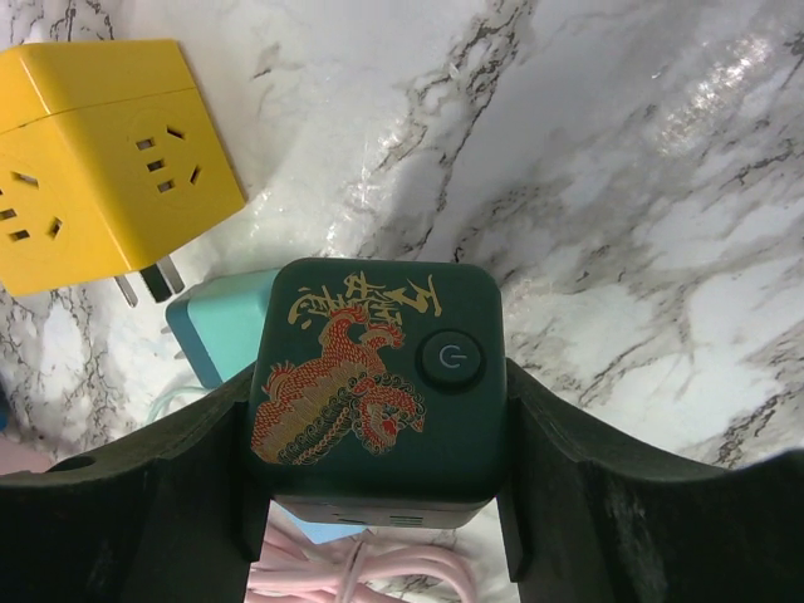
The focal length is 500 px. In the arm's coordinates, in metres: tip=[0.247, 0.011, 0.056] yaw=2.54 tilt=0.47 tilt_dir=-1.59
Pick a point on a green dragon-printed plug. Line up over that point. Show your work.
Green dragon-printed plug: pixel (378, 420)
Spot straight below the gripper: (385, 369)
Offset right in the picture ~ 0.013 m
Offset up in the picture ~ 0.021 m (measured in the arm's xy plane; from this camera angle, the point appears below the landing spot)
Picture right, in the arm's axes = (cos(yaw), sin(yaw)) = (cos(2.54), sin(2.54)) = (-0.824, 0.566)
Picture up, in the arm's axes = (-sin(yaw), cos(yaw)) = (-0.566, -0.824)
Move = offset right * picture right + offset up * picture up = 0.013 * (-0.824, 0.566) + 0.021 * (-0.566, -0.824) = (-0.023, -0.010) m
New position = tip + move = (0.247, 0.011) + (-0.023, -0.010) = (0.224, 0.001) m
Distance to move = sqrt((-0.023)**2 + (-0.010)**2) = 0.025 m
Lined up before moving (within 0.02 m)? 0.025 >= 0.02, so no
